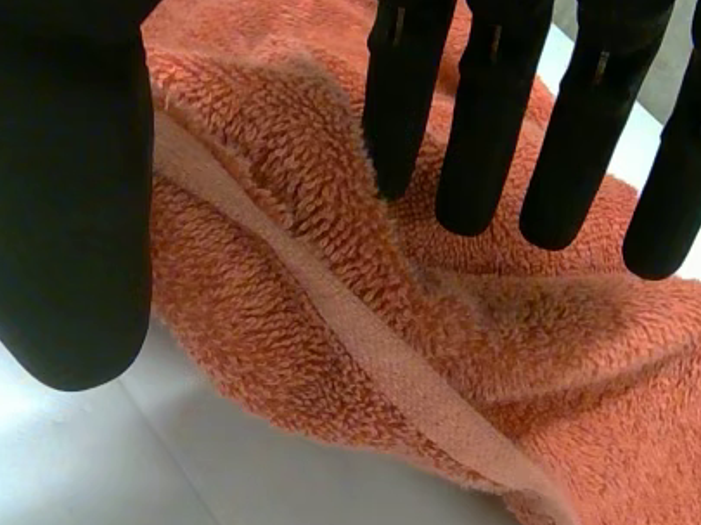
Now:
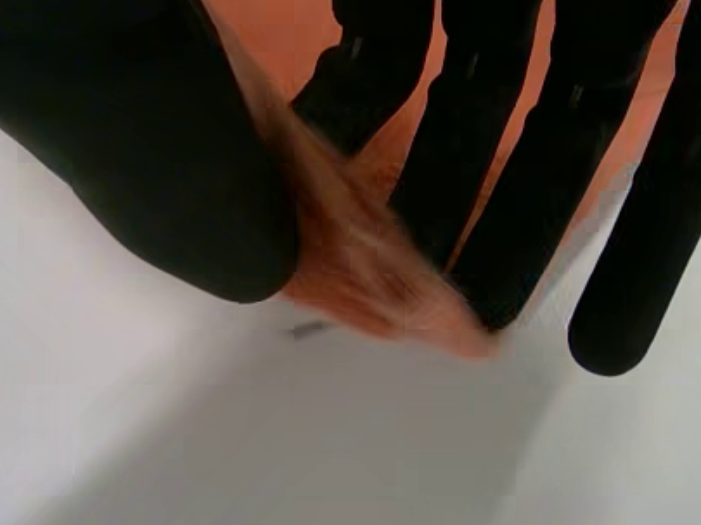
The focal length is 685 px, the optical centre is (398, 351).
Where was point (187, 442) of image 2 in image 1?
out of view
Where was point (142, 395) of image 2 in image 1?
out of view
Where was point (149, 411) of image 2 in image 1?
out of view
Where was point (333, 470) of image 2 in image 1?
out of view
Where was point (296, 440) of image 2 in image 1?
out of view
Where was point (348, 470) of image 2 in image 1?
out of view
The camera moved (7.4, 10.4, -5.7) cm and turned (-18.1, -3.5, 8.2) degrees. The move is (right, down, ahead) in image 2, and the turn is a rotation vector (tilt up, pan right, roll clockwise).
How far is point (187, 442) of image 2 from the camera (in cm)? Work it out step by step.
Match in image 1: out of view, so can't triangulate
Depth ≈ 19.4 cm
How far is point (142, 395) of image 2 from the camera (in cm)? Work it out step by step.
Match in image 1: out of view, so can't triangulate
Depth ≈ 19.4 cm
